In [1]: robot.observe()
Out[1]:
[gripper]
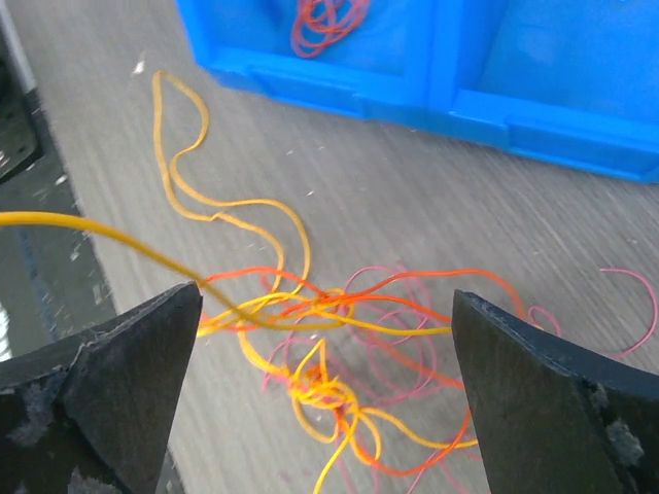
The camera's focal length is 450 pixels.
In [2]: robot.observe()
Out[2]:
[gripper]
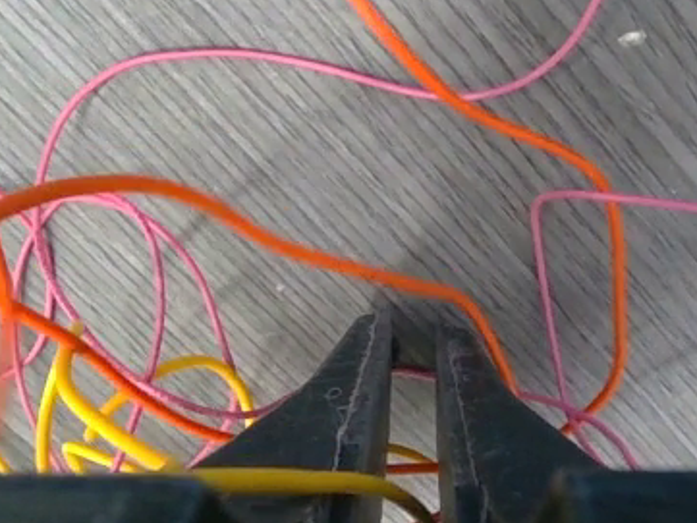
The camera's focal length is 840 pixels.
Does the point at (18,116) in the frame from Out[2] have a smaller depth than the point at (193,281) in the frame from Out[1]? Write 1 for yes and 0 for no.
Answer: 1
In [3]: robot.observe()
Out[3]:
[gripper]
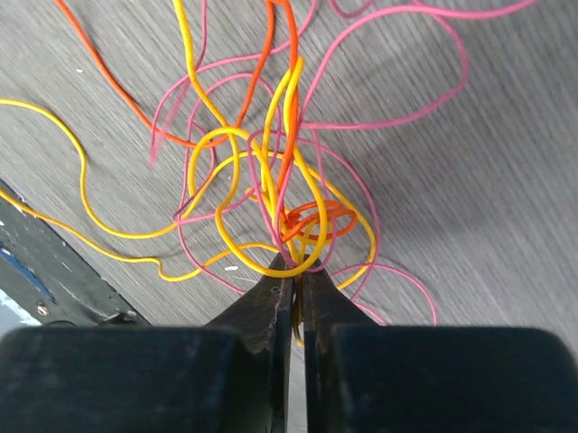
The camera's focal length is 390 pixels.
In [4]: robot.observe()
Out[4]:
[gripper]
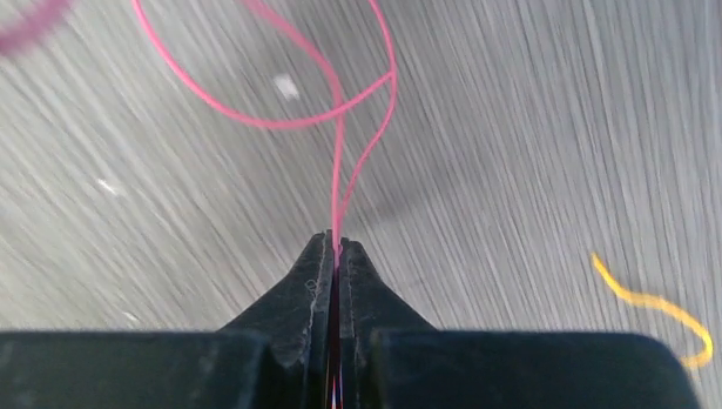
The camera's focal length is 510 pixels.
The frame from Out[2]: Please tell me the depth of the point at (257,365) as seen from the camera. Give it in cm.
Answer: 16.0 centimeters
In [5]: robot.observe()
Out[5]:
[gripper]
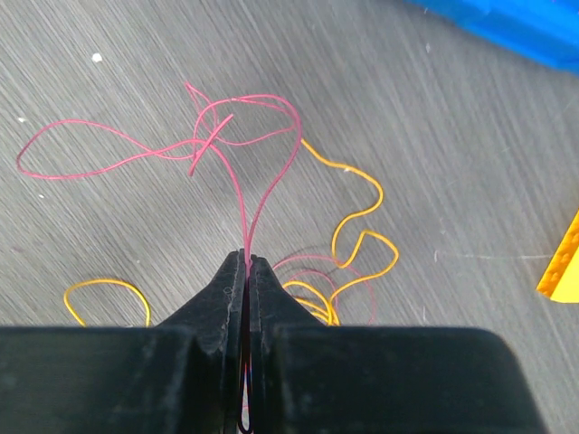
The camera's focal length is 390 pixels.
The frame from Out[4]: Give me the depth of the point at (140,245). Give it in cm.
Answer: 16.1 centimeters
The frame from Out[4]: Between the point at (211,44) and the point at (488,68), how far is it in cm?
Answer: 8.1 centimeters
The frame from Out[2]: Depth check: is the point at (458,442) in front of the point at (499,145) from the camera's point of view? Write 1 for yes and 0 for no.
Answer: 1
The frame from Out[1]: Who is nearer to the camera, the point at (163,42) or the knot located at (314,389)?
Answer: the knot located at (314,389)
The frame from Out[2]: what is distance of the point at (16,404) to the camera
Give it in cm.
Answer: 17.2 centimeters
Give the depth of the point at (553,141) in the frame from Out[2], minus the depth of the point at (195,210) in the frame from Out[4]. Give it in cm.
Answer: -2.5 centimeters
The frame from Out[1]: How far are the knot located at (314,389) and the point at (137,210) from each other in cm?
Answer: 19.6 centimeters
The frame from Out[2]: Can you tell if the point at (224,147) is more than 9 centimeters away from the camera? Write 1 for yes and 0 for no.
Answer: 1
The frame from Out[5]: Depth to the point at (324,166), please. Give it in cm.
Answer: 26.7 centimeters
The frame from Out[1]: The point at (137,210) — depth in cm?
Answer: 34.6 centimeters
